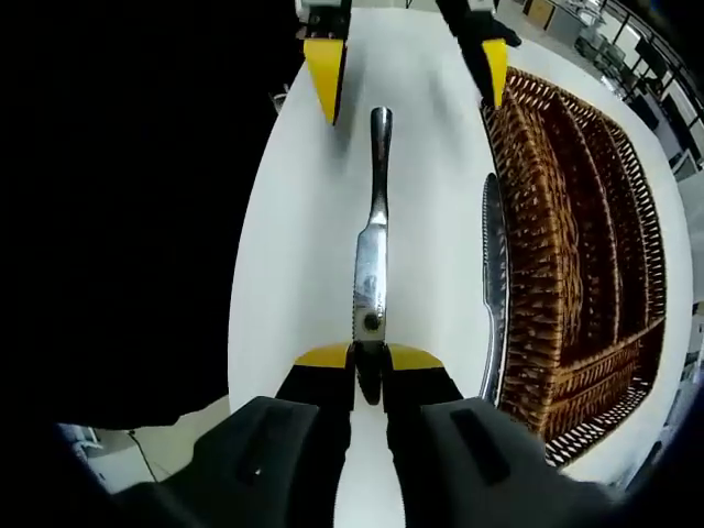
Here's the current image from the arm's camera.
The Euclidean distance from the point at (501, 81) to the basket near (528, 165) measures 6.0 cm.
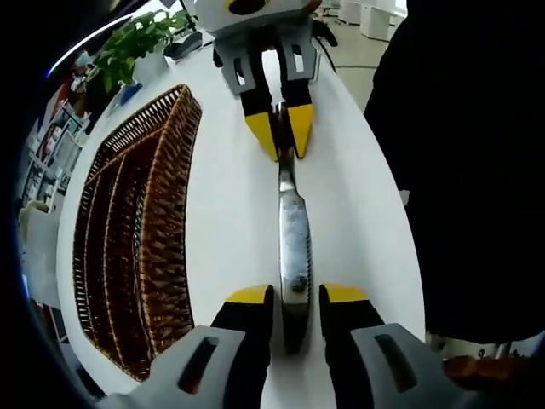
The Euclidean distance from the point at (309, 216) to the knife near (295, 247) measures 2.8 cm.
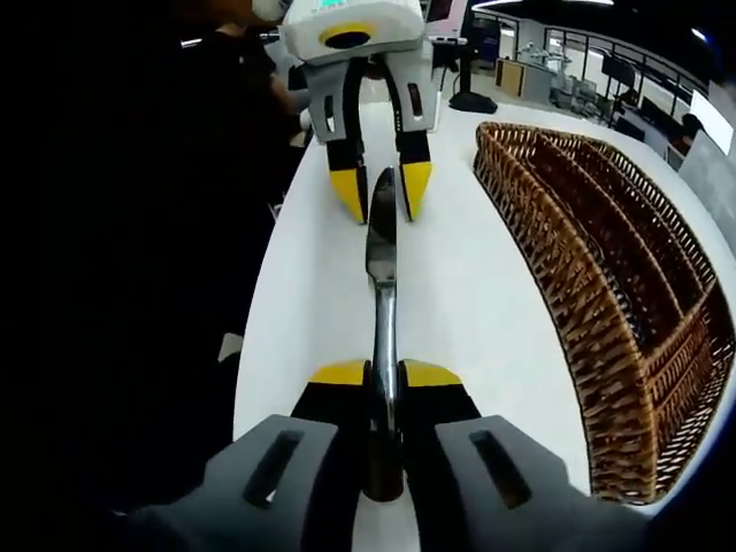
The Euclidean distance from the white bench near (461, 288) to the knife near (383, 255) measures 5.6 cm.
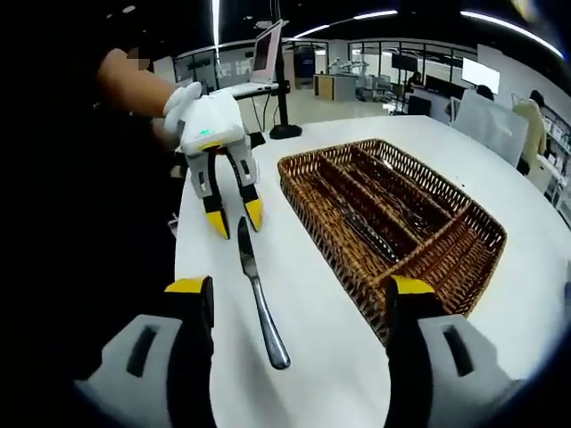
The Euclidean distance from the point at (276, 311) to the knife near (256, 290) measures 3.6 cm.
